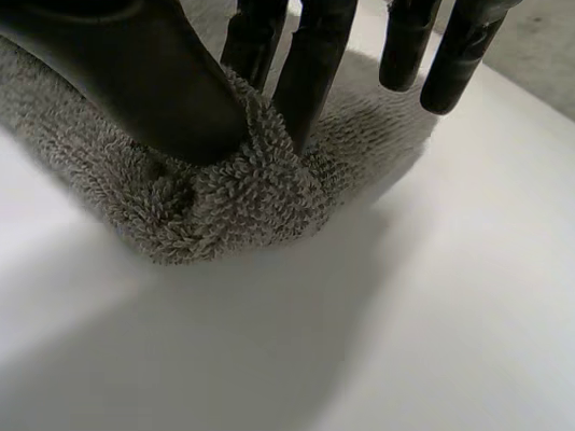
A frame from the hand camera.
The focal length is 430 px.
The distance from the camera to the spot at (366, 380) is 10 inches.
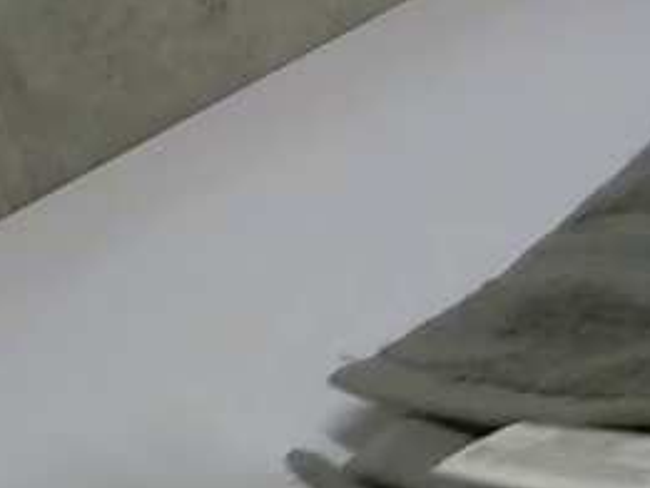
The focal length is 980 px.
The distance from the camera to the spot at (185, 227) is 22 inches.
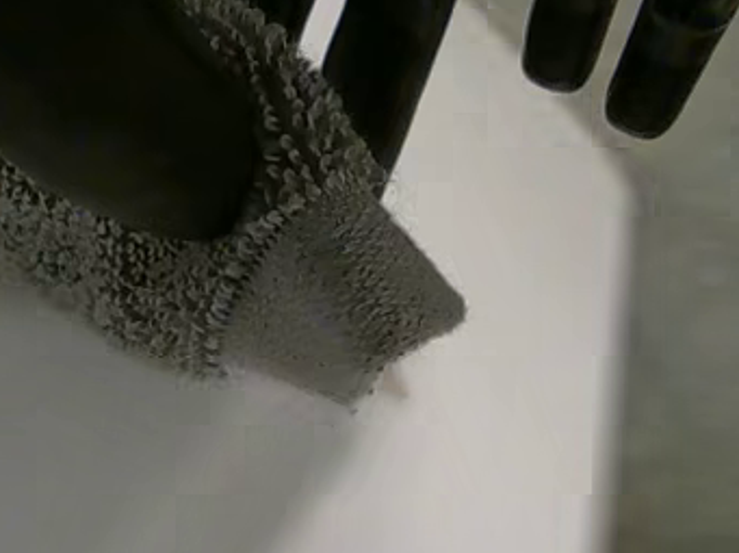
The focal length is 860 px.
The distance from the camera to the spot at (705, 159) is 25 inches.
